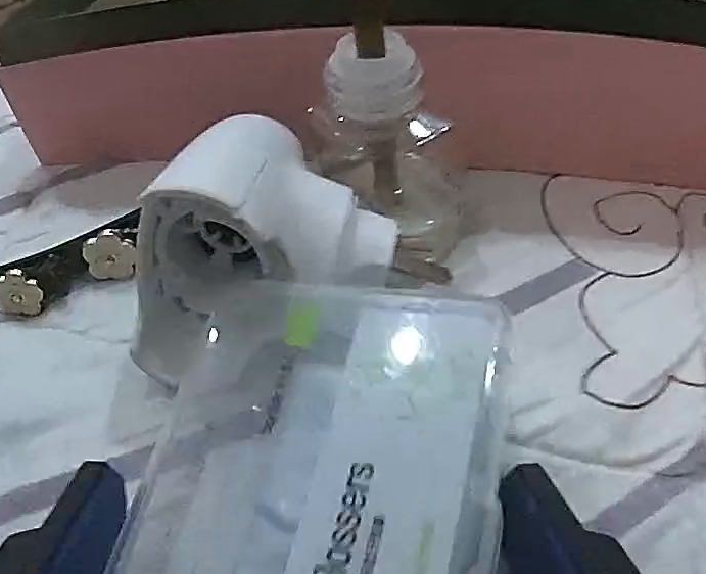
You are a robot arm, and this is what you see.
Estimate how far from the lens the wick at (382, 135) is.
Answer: About 145 mm from the camera.
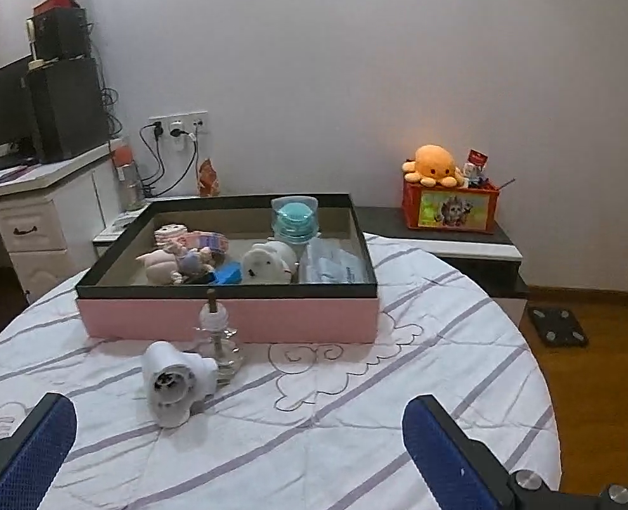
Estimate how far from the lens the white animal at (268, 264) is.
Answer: About 375 mm from the camera.
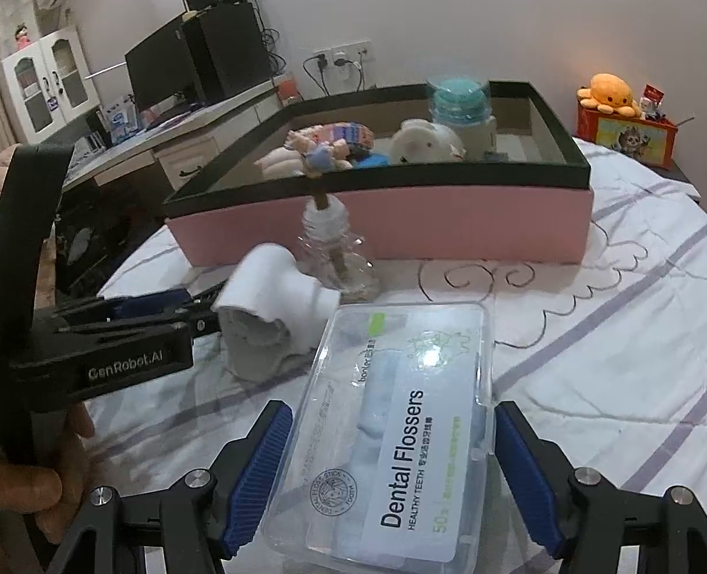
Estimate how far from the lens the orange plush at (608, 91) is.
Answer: About 739 mm from the camera.
